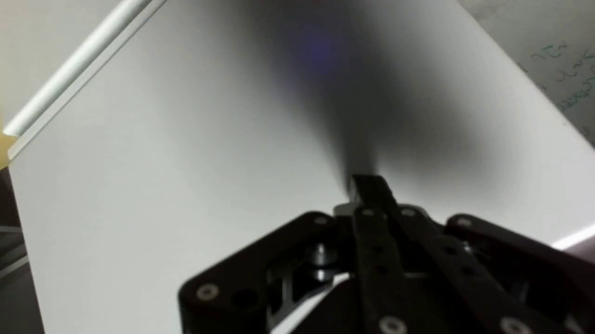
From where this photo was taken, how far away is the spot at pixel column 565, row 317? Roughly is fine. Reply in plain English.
The z-distance from the camera to the spot at pixel column 565, row 317 is 4 in.
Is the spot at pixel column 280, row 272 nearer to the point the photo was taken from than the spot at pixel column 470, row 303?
No.
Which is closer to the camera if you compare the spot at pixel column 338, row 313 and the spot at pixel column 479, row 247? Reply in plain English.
Depth-wise, of the spot at pixel column 338, row 313 and the spot at pixel column 479, row 247, the nearer is the spot at pixel column 338, row 313.
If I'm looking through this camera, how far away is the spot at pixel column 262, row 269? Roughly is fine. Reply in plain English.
The spot at pixel column 262, row 269 appears at a camera distance of 4 in.
